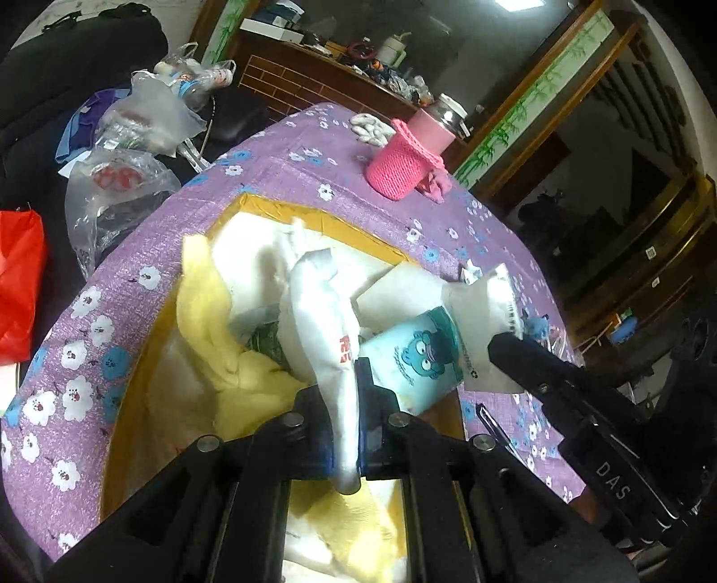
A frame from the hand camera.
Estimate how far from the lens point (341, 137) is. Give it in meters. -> 0.465
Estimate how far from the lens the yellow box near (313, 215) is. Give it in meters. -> 0.224
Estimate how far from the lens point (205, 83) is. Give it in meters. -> 0.665
